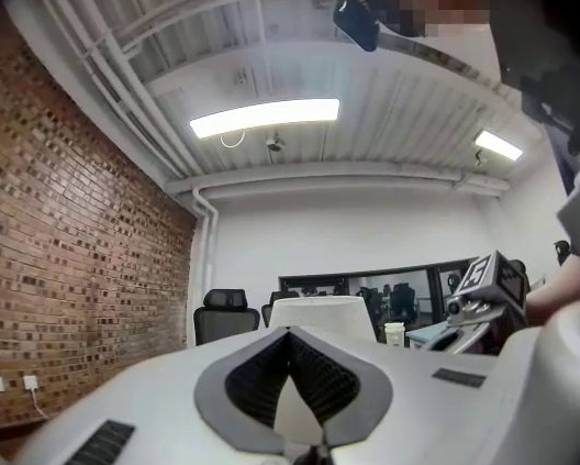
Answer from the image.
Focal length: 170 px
Give me the range from the camera to the surface at (x=177, y=253). I need it in meters. A rough figure will do. 2.0
How far is the surface at (x=433, y=255) located from the surface at (x=193, y=222), in meters? A rough figure will do. 3.8
depth from camera for the surface at (x=416, y=303)
I need it in meters. A rough figure will do. 2.1
The surface at (x=193, y=222) is how far from the camera, in meters? A rough figure will do. 2.4
If you measured straight from the surface at (x=386, y=225) to the surface at (x=414, y=309) with a ruler, what would you get, in meters? A rough figure will do. 1.4
Estimate the camera's range to the surface at (x=433, y=255). I need it in meters. A rough figure will do. 2.0
What distance separates the surface at (x=204, y=220) from the surface at (x=177, y=253), in meters? A rough figure will do. 0.6
